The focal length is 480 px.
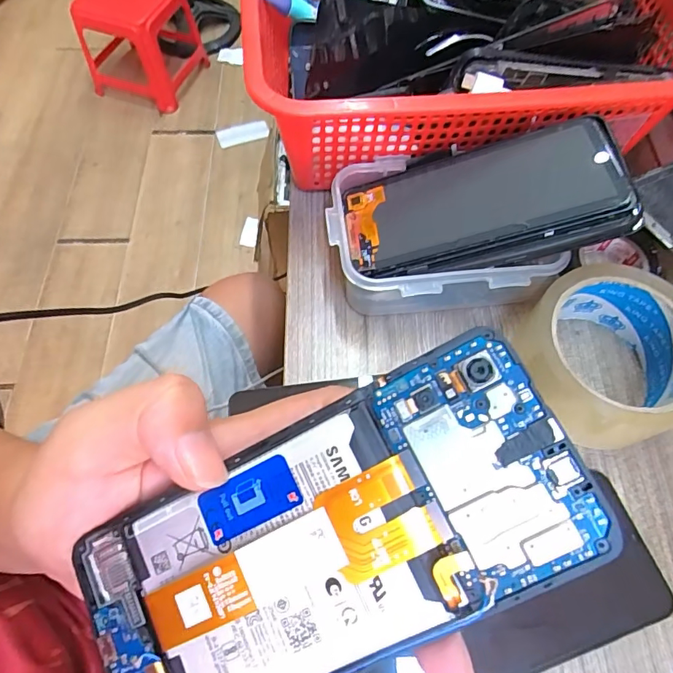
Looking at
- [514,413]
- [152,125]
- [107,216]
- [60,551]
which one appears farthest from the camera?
[152,125]

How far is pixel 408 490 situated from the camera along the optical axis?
0.145 meters

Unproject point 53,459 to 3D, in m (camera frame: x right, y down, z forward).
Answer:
(-0.094, 0.041, 0.158)

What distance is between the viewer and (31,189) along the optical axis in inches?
52.29

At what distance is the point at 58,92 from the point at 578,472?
1870 mm

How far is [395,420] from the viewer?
14.9 cm

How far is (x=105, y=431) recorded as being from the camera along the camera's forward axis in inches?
6.12

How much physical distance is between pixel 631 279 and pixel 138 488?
0.280m

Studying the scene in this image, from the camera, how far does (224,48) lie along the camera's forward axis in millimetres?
1560

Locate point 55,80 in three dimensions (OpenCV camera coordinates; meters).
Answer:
(-0.898, -0.817, 1.523)

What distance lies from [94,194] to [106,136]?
270 millimetres

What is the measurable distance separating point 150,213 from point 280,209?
57.8cm

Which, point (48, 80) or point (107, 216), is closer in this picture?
point (107, 216)

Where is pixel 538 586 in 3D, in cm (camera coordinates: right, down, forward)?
(5.7, 7.0, 13.4)

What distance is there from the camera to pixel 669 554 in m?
0.259

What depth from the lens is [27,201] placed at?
1325 mm

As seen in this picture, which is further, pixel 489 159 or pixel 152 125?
pixel 152 125

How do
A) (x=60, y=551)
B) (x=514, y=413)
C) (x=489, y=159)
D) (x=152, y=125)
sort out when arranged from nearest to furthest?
(x=514, y=413) < (x=60, y=551) < (x=489, y=159) < (x=152, y=125)

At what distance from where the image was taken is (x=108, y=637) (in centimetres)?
15.9

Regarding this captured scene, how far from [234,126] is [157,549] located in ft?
4.814

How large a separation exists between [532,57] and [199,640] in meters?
0.329

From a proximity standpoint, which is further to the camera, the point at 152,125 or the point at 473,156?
the point at 152,125

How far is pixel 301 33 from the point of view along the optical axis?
1.061ft
